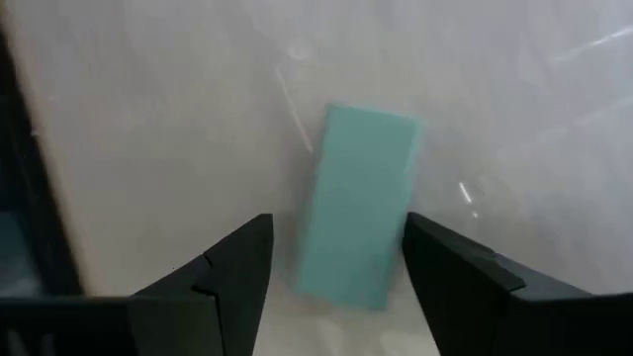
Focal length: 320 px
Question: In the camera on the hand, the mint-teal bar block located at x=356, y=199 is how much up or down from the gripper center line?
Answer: Moving 15 mm up aligns it.

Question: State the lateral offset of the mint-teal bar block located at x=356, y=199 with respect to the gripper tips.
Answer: 2 mm right, roughly.

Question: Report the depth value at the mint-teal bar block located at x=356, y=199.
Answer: 99 mm or so.

